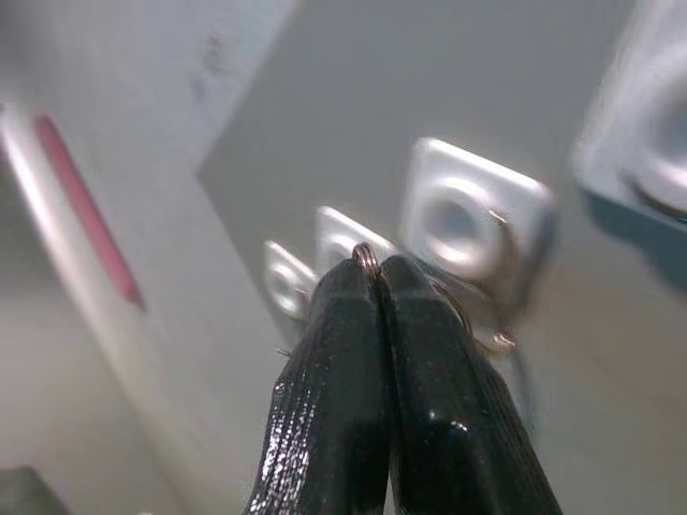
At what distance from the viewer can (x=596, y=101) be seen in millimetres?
90

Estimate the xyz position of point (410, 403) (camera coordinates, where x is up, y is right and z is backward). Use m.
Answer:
(-0.021, 0.009, -0.061)

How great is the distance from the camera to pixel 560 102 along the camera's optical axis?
9.5cm

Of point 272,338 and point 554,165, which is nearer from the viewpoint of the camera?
point 554,165

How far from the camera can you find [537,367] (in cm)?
12.7

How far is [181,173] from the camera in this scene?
0.986ft

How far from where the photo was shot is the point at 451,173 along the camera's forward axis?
12.2cm

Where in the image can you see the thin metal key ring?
[364, 258]

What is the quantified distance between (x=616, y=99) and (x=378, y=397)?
6.9 cm

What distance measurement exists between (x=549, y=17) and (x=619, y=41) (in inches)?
0.59

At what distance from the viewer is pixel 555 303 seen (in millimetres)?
116

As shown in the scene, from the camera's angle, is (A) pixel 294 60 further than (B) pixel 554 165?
Yes

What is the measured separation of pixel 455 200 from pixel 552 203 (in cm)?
2.5

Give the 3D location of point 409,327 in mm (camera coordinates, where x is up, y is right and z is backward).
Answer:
(-12, 11, -69)

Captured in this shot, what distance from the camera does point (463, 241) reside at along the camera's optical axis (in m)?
0.124

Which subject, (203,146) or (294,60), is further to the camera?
(203,146)

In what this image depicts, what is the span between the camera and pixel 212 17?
197 millimetres

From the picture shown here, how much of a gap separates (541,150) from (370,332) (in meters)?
0.065
